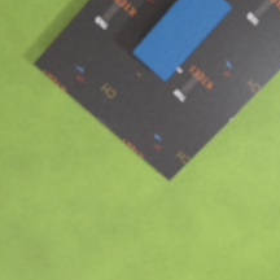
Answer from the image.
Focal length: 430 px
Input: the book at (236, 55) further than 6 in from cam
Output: Yep.
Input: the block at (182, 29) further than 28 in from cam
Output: Nope.
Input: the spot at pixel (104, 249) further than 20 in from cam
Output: Nope.
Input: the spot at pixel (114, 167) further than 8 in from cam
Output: Yep.
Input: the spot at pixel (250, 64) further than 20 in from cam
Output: Nope.
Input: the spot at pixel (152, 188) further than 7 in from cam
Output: Yep.
